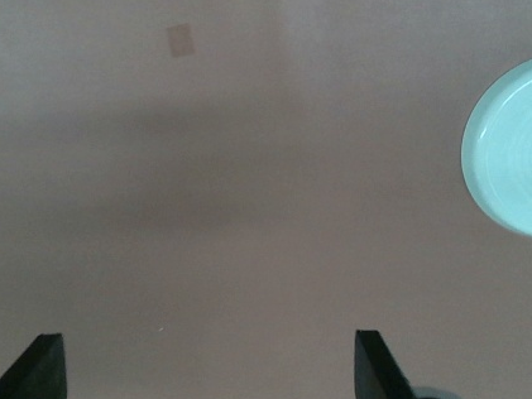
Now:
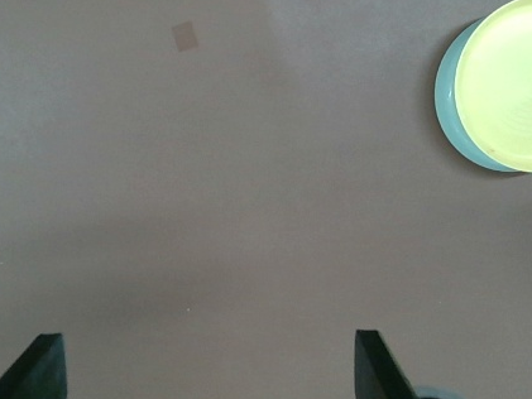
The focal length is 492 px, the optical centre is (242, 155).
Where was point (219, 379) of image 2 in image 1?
[188, 398]
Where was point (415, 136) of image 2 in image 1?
[431, 184]
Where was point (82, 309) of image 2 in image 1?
[55, 312]
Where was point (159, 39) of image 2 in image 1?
[152, 41]
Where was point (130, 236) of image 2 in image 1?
[107, 248]
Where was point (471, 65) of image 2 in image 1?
[513, 113]
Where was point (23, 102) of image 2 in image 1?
[1, 95]
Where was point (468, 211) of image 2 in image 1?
[479, 272]
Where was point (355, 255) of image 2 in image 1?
[345, 300]
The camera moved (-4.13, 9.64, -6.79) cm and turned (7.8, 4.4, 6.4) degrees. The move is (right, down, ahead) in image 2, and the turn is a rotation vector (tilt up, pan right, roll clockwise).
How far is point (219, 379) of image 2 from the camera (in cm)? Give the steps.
Same point in image 1: (188, 398)
Lens distortion: small
Without the rotation = (188, 398) rotated by (-7.8, -4.4, -6.4) degrees = (177, 498)
Shift in y = 498 - 379 = 119 px
Pixels from centre = 498 - 155 = 343 px
Depth = (focal length * move down - pixels from centre * move ahead) / shift = (492 * 9.64 - 343 * (-6.79)) / 119 = (4742.88 - (-2328.97)) / 119 = 7071.85 / 119 = 59.4 cm
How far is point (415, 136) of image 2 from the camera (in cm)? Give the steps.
Same point in image 1: (431, 184)
Lens distortion: small
Without the rotation = (431, 184) rotated by (-7.8, -4.4, -6.4) degrees = (397, 231)
Shift in y = 231 - 136 = 95 px
Pixels from centre = 231 - 155 = 76 px
Depth = (focal length * move down - pixels from centre * move ahead) / shift = (492 * 9.64 - 76 * (-6.79)) / 95 = (4742.88 - (-516.04)) / 95 = 5258.92 / 95 = 55.4 cm
